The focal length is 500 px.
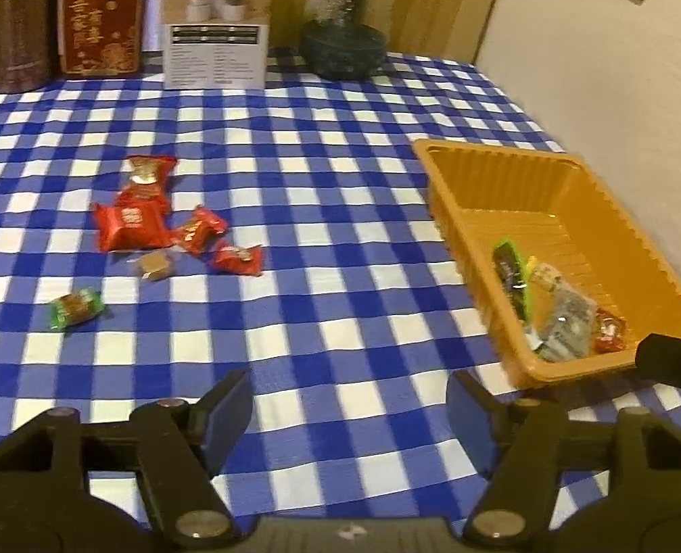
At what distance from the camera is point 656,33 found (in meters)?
0.470

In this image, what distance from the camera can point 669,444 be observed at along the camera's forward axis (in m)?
0.075

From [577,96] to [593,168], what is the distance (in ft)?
0.353

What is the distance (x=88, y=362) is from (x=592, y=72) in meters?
0.674

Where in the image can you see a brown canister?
[19,15]

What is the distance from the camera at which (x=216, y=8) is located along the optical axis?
1.743ft

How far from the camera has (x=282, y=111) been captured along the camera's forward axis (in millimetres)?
591

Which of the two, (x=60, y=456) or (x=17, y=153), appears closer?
(x=60, y=456)

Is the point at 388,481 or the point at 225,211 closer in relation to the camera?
the point at 388,481

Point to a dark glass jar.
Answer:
(346, 20)

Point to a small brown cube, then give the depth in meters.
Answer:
(155, 266), 0.375 meters

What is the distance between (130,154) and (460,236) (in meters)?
0.343

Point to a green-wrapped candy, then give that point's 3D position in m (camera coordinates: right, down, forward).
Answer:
[76, 307], at (-0.189, 0.024, 0.326)

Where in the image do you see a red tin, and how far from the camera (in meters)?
(103,17), 0.525 meters

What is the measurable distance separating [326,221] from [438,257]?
0.353 ft

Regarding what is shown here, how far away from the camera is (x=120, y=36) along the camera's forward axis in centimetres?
55.3

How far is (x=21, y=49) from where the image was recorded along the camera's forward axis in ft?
1.638

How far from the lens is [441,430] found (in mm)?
325

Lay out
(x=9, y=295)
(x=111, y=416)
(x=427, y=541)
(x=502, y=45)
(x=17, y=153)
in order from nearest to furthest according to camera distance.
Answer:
1. (x=427, y=541)
2. (x=111, y=416)
3. (x=9, y=295)
4. (x=17, y=153)
5. (x=502, y=45)

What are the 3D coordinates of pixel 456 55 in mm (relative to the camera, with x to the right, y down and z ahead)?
(208, -395, 825)

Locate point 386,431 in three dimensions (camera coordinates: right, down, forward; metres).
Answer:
(0.030, 0.102, 0.319)

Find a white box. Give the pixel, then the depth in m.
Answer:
(218, 13), 0.536 m

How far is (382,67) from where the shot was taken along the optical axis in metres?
0.740
